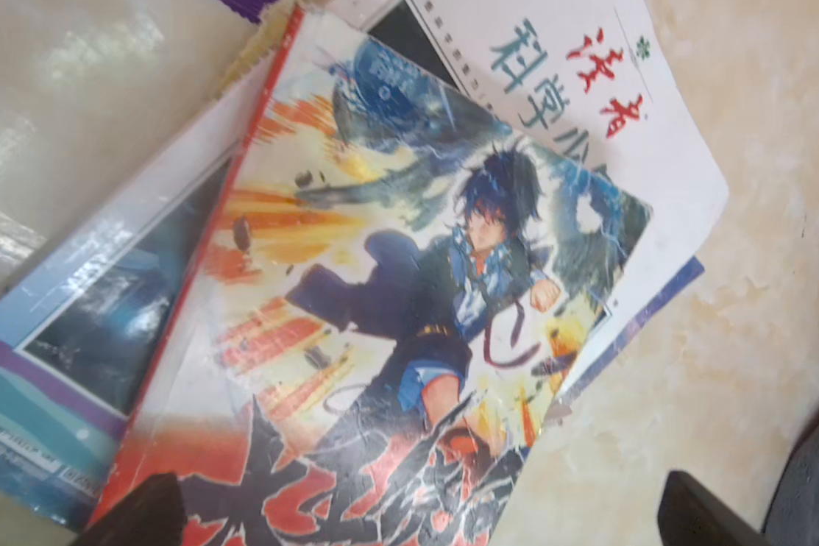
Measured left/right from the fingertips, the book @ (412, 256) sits 0.3 cm left.
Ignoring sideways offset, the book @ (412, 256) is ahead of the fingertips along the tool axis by 8.2 cm.
